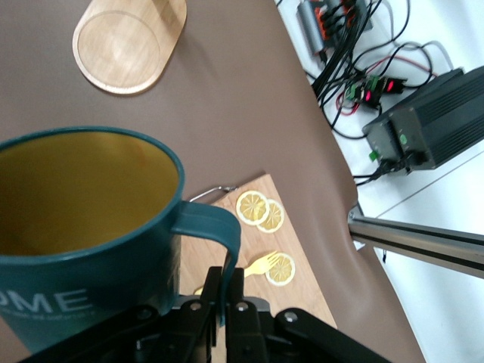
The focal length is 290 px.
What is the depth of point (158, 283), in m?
0.122
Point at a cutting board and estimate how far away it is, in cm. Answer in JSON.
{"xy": [125, 39], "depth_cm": 45.8}
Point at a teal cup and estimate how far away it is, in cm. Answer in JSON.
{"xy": [94, 215], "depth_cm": 16.2}
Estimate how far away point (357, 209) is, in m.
0.578
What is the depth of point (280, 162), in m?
0.540
